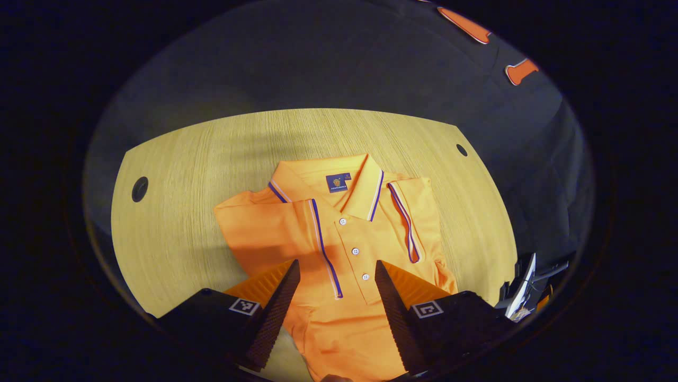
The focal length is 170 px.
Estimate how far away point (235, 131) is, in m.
0.254
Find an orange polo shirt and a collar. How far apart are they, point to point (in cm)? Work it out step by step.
Orange polo shirt: pixel (340, 215), depth ≈ 23.5 cm
Collar: pixel (288, 186), depth ≈ 23.4 cm
Offset in the image plane ≈ 8.8 cm
Depth offset = 23.5 - 23.4 = 0.1 cm
Straight-line distance = √(offset in the image plane² + depth offset²) = √(8.8² + 0.1²) = 8.8 cm
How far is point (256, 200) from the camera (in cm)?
21.8
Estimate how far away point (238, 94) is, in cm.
22.8
